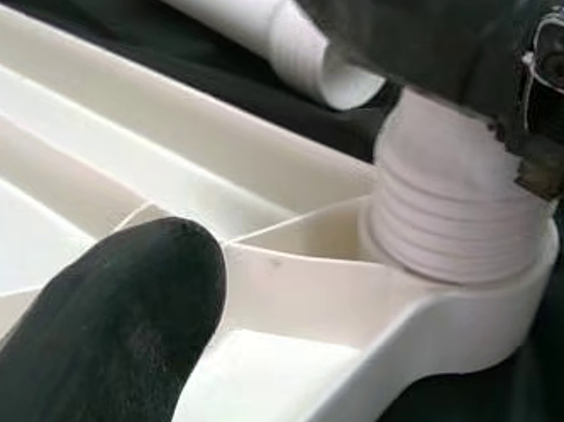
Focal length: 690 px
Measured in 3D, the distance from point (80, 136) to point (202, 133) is 0.056 m.
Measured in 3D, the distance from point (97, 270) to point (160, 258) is 0.010 m.
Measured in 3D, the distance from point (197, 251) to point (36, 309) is 0.027 m.
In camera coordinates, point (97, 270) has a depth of 0.080 m.
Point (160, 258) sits 0.088 m from the camera.
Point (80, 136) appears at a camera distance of 0.277 m.
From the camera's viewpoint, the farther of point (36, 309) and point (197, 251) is point (197, 251).
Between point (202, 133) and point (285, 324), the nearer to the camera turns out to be point (285, 324).
